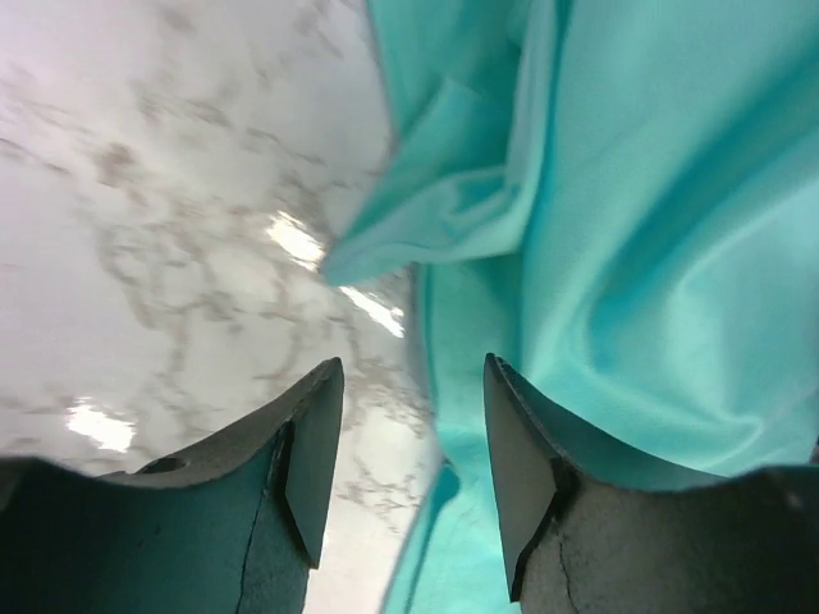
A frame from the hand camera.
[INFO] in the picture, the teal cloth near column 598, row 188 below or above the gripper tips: above
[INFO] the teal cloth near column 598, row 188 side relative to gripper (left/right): right
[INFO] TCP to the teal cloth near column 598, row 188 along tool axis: 0.049 metres
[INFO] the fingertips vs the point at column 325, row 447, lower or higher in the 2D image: higher
